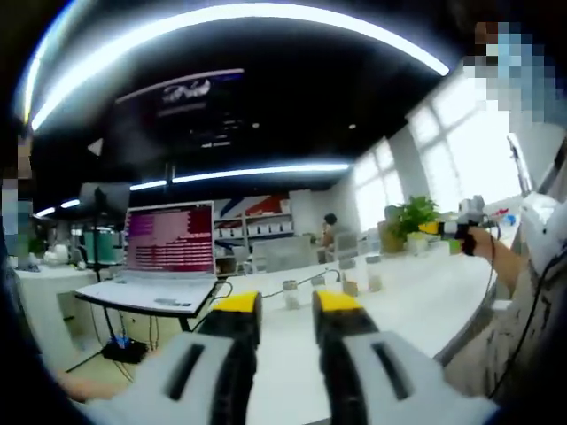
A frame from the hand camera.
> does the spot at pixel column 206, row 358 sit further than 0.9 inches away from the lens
yes
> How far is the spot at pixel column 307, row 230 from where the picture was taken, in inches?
211.2 inches
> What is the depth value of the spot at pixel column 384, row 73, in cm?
176.4 centimeters
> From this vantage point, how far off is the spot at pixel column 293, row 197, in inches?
222.6 inches
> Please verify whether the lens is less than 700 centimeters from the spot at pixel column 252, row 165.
yes
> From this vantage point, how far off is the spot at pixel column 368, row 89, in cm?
212.2 centimeters
